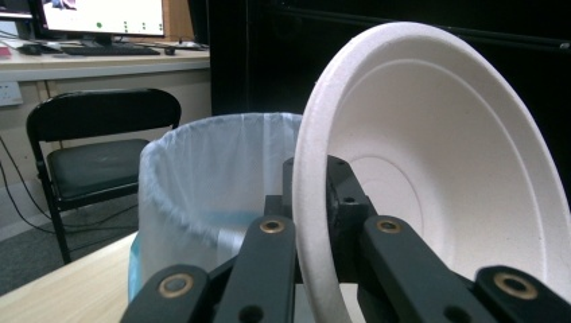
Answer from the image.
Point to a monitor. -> 101,14
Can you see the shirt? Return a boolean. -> False
